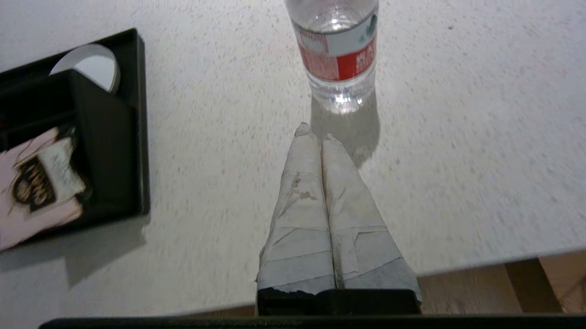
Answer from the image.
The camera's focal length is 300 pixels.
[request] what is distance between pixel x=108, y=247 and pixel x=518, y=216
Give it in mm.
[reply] Roughly 385 mm
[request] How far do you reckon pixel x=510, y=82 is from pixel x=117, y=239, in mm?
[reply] Roughly 416 mm
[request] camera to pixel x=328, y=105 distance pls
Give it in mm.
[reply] Roughly 287 mm
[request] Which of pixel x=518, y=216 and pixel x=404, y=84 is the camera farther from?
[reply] Pixel x=404, y=84
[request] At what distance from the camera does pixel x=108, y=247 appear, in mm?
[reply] Roughly 305 mm
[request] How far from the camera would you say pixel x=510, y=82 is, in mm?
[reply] Roughly 273 mm
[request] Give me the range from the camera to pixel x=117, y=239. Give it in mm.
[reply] Roughly 306 mm
